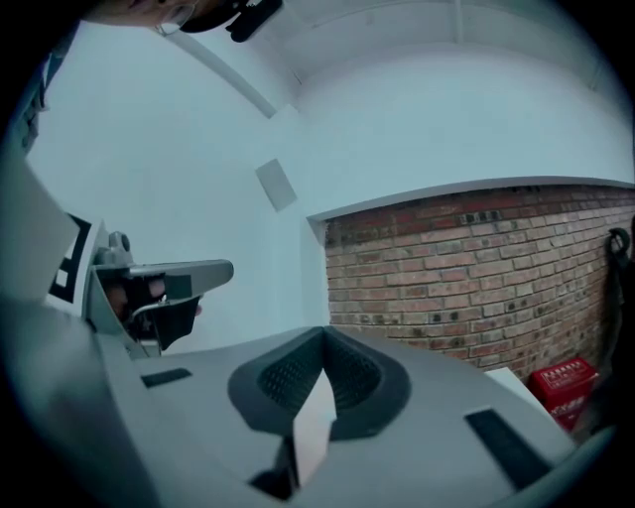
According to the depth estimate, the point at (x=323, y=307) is 73 cm from the camera.
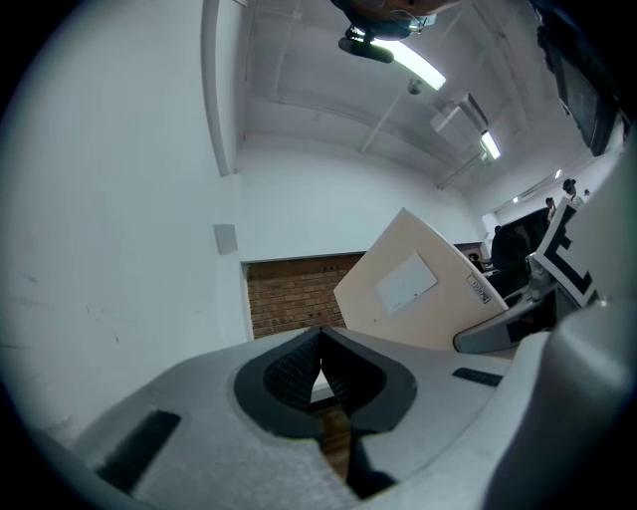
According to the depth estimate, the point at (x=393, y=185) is 209 cm from the camera.
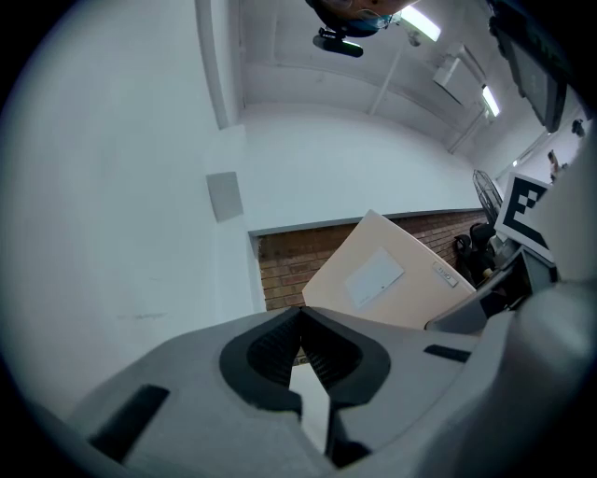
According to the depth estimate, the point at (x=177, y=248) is 34 cm from the camera.
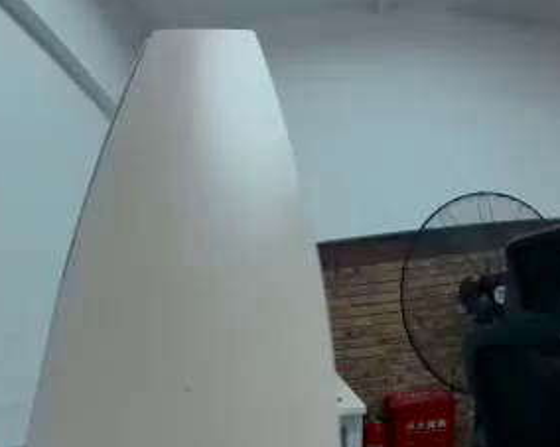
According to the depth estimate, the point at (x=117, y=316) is 6 cm from the camera.
